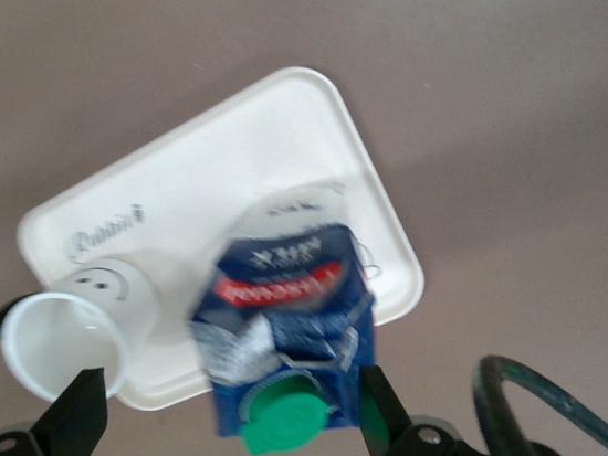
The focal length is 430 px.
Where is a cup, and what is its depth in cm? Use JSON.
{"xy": [54, 329], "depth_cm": 29.9}
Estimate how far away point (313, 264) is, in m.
0.21
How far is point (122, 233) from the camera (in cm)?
35.2
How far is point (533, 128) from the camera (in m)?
0.31
